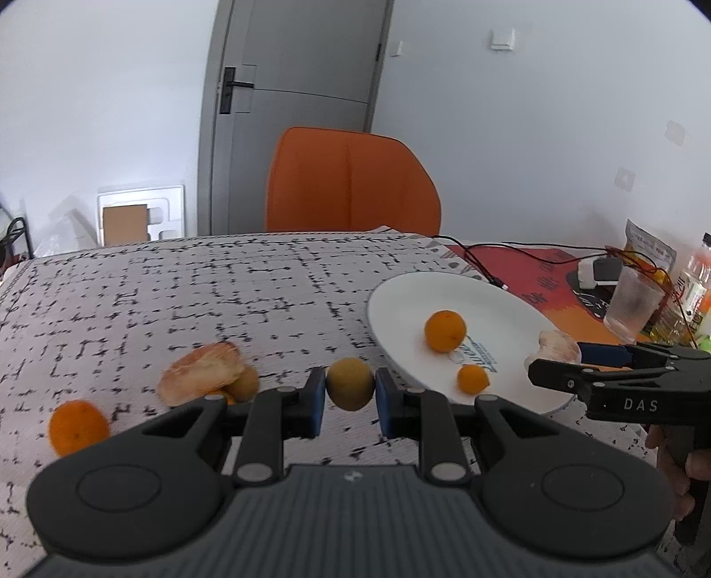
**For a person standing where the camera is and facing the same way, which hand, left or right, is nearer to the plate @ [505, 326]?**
Right

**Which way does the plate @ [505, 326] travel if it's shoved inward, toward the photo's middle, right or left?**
Left

